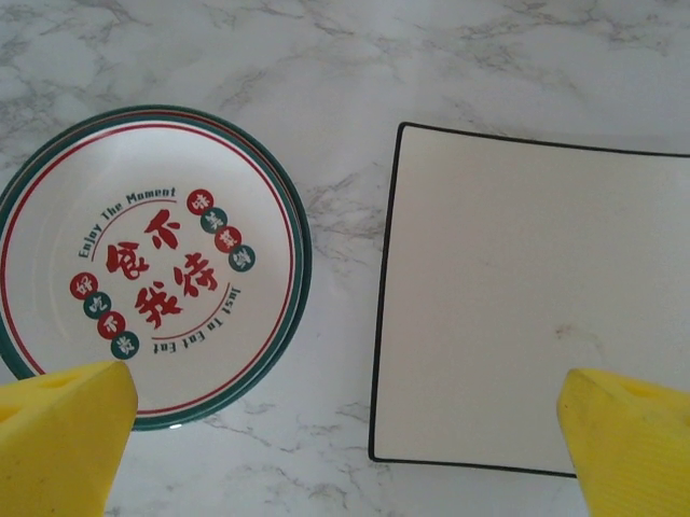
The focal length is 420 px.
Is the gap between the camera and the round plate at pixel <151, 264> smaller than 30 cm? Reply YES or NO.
YES.
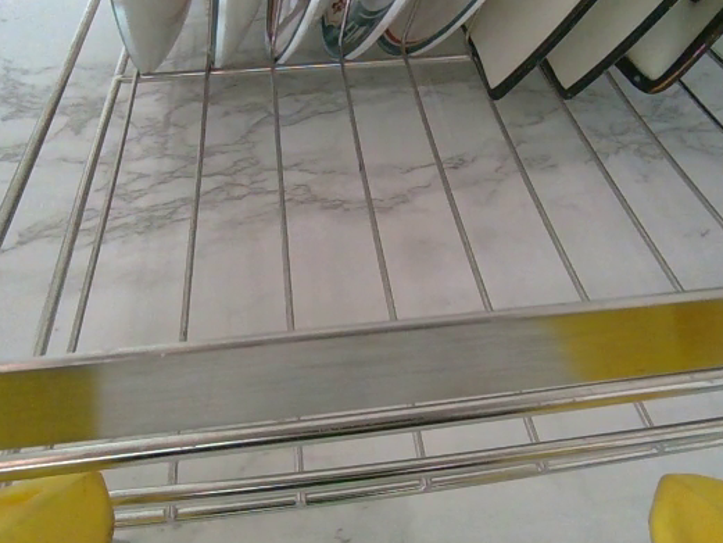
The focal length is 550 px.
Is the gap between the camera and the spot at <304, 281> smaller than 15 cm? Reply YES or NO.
NO.
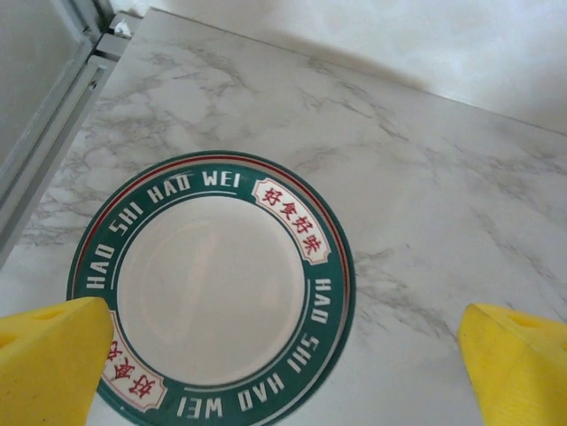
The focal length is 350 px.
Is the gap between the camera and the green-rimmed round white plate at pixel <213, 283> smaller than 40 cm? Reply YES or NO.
YES.
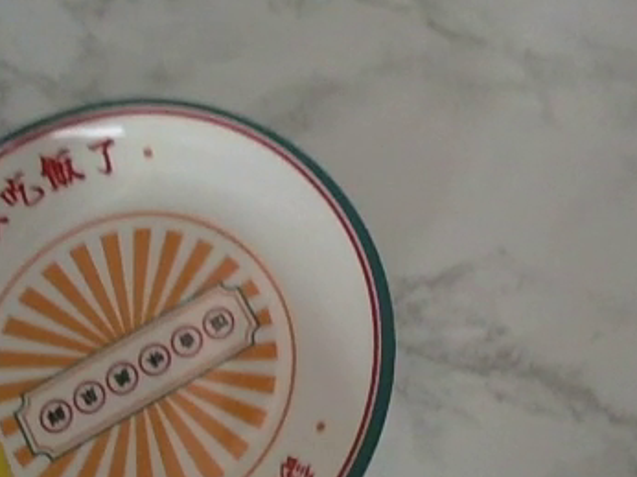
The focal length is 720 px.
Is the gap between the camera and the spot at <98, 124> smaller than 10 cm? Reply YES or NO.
NO.
